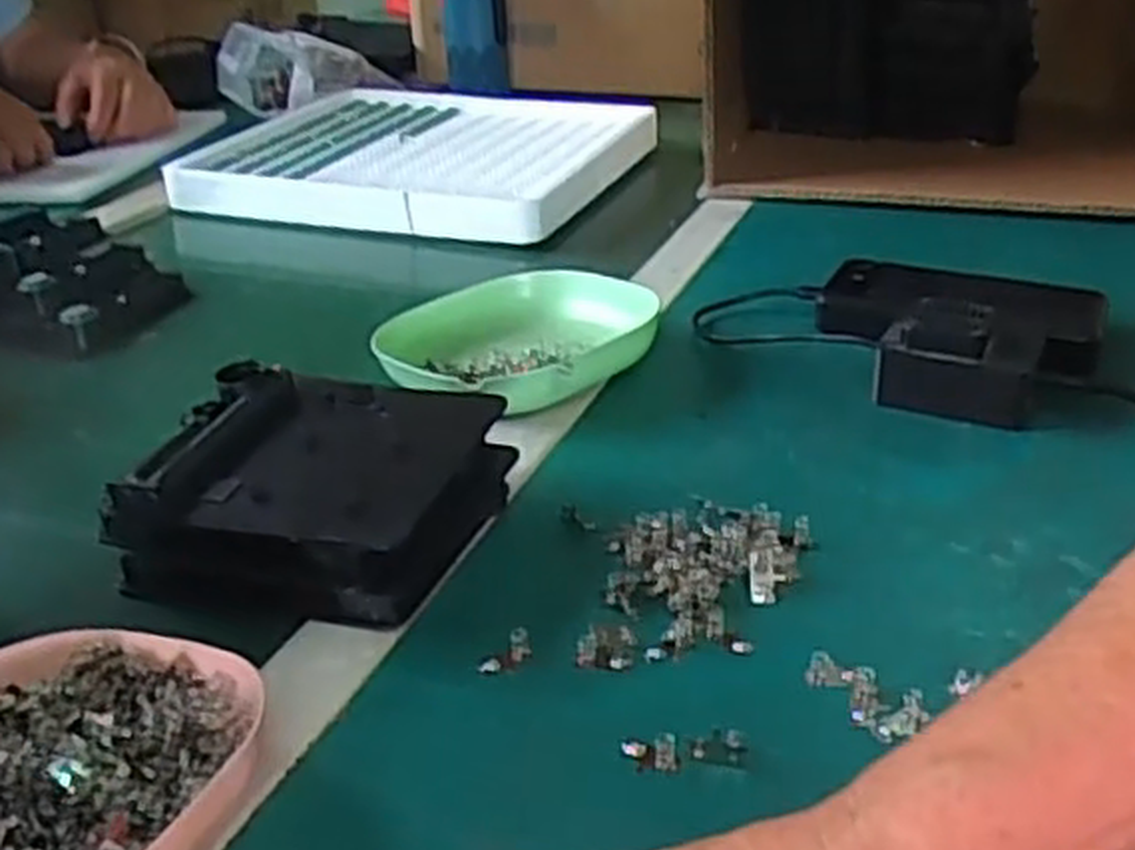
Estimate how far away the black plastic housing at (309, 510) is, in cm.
50.1
